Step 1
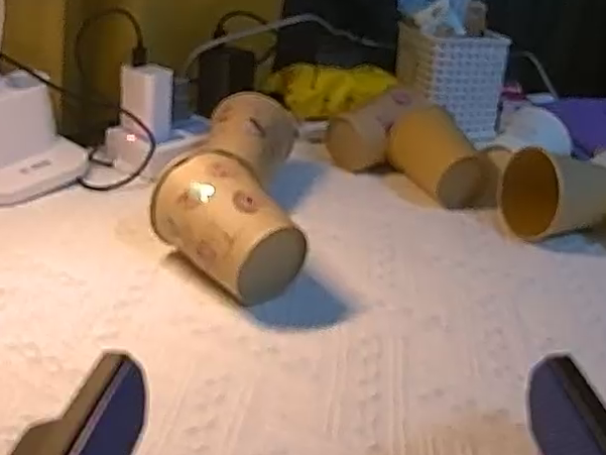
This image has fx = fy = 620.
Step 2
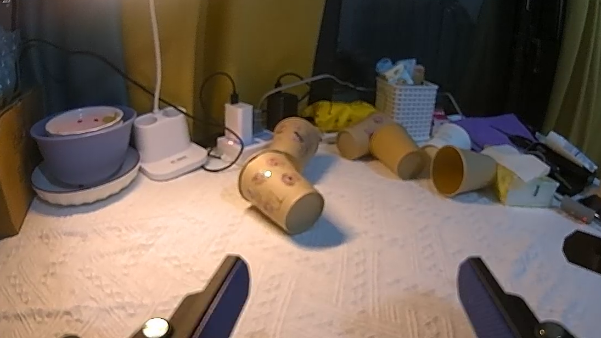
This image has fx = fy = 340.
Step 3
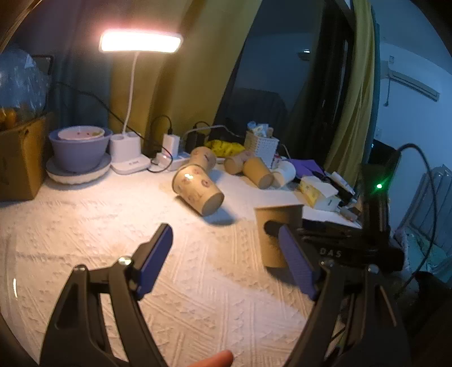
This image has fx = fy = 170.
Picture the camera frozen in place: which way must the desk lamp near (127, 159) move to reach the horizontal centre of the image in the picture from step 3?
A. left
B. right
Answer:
B
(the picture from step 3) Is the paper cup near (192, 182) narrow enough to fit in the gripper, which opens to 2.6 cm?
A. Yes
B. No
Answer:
B
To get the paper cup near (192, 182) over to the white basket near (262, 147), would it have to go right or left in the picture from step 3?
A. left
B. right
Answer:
B
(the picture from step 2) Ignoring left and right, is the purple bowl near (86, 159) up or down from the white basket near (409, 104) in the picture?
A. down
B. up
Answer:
A
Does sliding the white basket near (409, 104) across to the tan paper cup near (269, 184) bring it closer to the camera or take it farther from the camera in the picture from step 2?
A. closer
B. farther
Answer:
A
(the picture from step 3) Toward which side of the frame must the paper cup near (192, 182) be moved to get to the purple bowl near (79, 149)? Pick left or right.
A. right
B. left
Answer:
B
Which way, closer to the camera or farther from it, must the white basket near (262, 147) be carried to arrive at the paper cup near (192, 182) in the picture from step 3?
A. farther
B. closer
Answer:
B
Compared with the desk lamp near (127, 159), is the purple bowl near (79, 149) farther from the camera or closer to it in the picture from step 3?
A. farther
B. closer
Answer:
B
